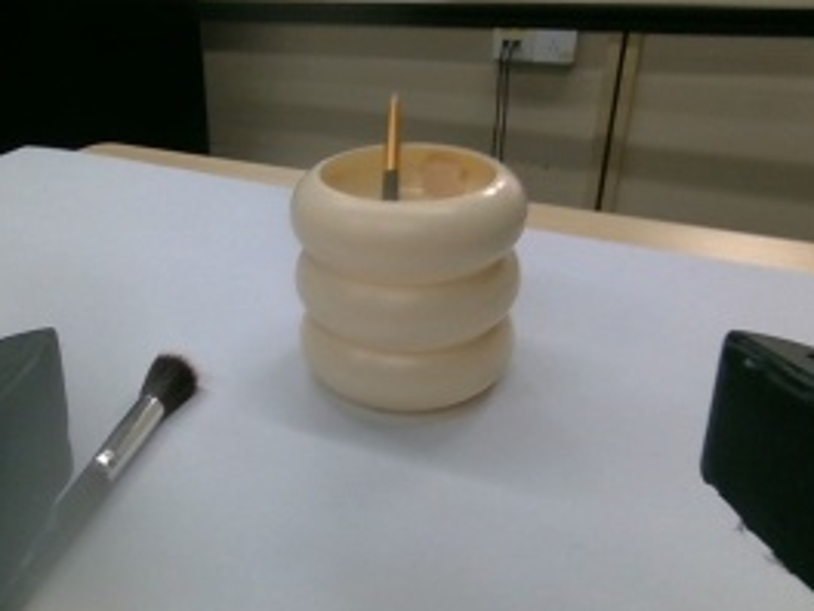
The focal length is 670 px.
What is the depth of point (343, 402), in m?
0.31
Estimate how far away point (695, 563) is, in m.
0.23
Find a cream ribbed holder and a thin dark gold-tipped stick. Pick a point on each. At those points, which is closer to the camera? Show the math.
Cream ribbed holder: at (405, 270), depth ≈ 26.2 cm
Thin dark gold-tipped stick: at (393, 165), depth ≈ 31.4 cm
Comparison: 26.2 < 31.4
Answer: cream ribbed holder
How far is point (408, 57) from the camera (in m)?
1.59
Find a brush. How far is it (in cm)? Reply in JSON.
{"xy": [171, 384], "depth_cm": 30.9}
